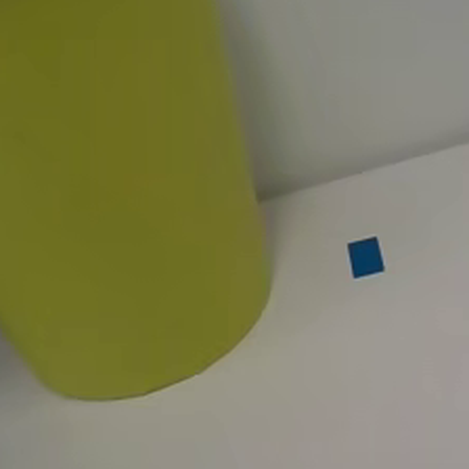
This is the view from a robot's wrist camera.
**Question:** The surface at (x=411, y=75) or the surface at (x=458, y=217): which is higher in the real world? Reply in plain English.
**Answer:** The one that's higher is the surface at (x=411, y=75).

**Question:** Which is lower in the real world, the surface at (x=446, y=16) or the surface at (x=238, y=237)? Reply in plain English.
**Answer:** Of the surface at (x=446, y=16) and the surface at (x=238, y=237), the surface at (x=238, y=237) is lower.

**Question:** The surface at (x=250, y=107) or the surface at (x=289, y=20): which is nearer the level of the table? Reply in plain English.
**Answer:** Of the surface at (x=250, y=107) and the surface at (x=289, y=20), the surface at (x=250, y=107) is lower.

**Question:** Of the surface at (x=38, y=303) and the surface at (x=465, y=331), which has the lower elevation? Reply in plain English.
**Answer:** Of the surface at (x=38, y=303) and the surface at (x=465, y=331), the surface at (x=465, y=331) is lower.

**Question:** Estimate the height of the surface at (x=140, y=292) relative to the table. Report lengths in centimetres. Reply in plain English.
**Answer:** Measured up from the table, the surface at (x=140, y=292) is at 6.5 cm.

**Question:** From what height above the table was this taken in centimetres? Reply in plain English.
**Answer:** The lens's height over the table is 28.1 cm.

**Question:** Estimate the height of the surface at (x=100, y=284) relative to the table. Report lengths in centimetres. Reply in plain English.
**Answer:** Measured up from the table, the surface at (x=100, y=284) is at 7.8 cm.

